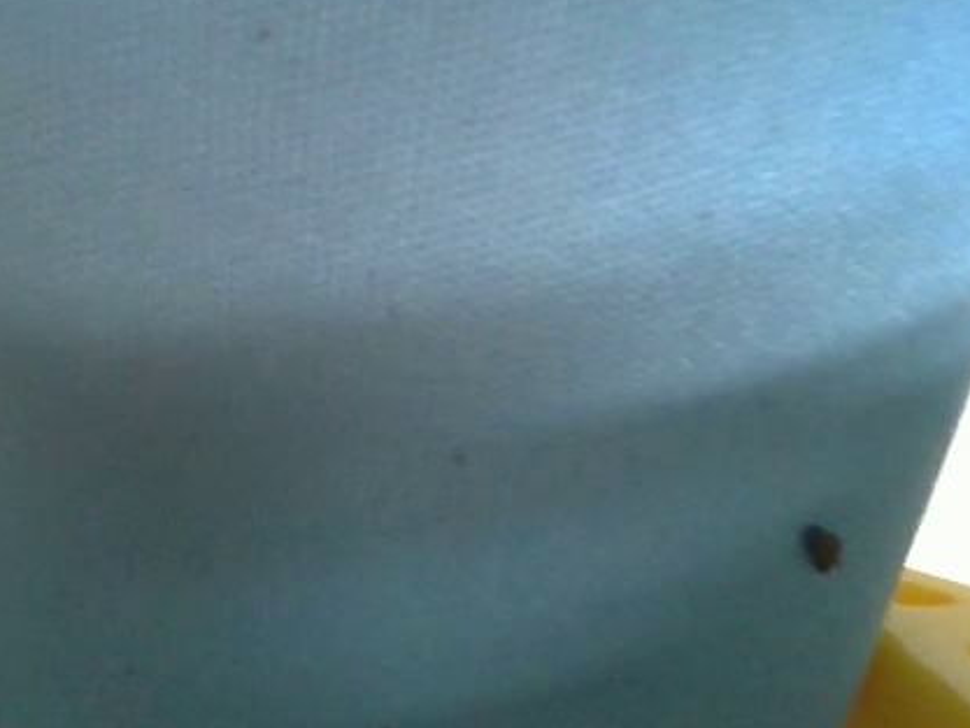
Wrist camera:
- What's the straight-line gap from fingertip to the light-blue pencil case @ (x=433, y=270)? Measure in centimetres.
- Around 5.3 cm.
